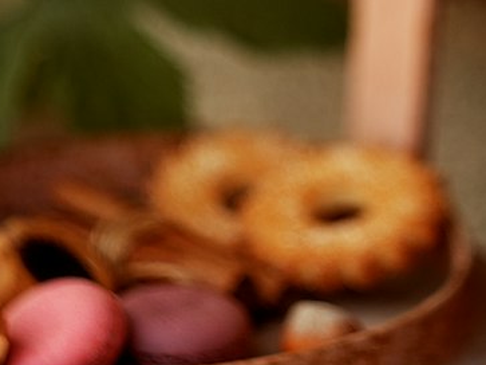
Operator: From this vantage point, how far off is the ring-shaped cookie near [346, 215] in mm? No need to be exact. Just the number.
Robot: 862
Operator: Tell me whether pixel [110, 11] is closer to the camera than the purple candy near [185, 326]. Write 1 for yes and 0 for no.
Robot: 0
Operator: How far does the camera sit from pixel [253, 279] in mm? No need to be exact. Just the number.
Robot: 828
